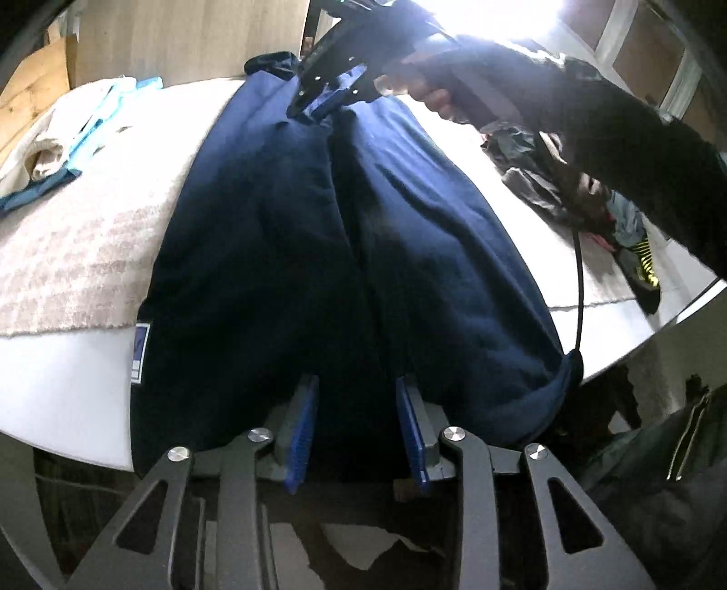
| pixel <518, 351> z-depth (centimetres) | 16 |
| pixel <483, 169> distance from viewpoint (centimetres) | 31 |
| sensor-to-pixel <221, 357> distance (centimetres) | 12 |
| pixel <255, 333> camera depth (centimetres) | 13 |
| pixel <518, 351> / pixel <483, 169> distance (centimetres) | 26 |
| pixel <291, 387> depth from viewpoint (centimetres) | 12 |
